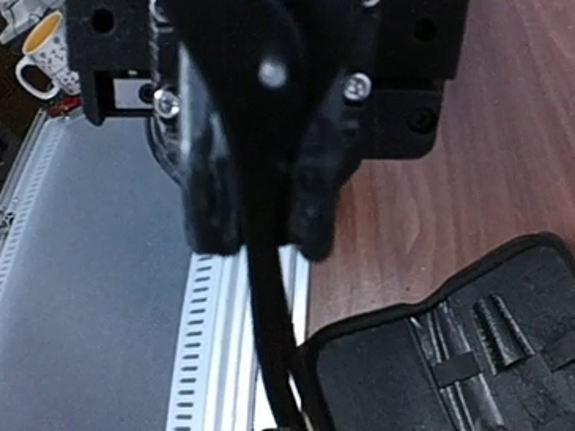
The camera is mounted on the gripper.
- farther item, the point at 413,224 vs the point at 18,280: the point at 18,280
- farther item, the point at 331,335 vs the point at 508,403: the point at 331,335
- farther item, the point at 2,101 vs the point at 66,148: the point at 2,101
- the point at 114,92 range from camera: 13.6 centimeters
- the point at 2,101 distance from the point at 413,224: 278.3 centimeters
- distance from the point at 66,148 to the point at 18,280: 22.0 centimeters
- est. distance the point at 114,92 to the point at 508,403: 29.7 centimeters
